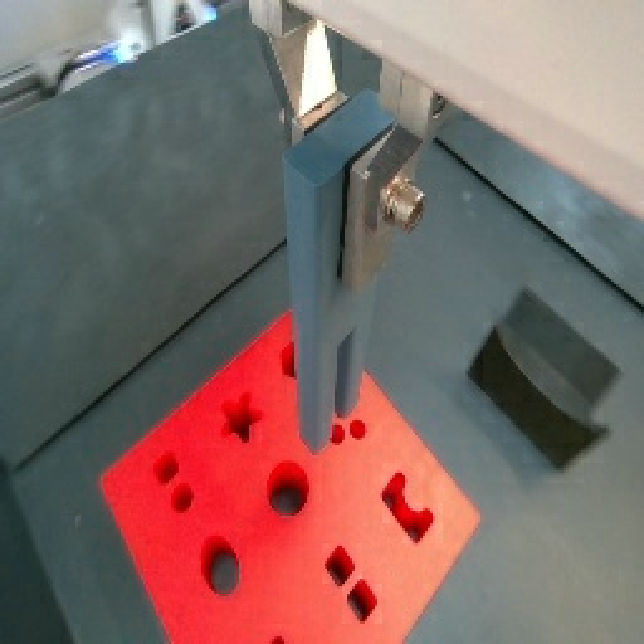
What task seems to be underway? Inserting a peg into a board
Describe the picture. A metal gripper holds a blue two-pronged block above a red board with variously shaped holes, while a dark block with a curved cutout lies to the right on a gray surface.
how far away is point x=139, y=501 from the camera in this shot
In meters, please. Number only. 0.323
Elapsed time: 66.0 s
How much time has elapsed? 66.0 s
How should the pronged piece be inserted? Keep it upright and line up both prongs with a matching pair of holes before lowering it gently.
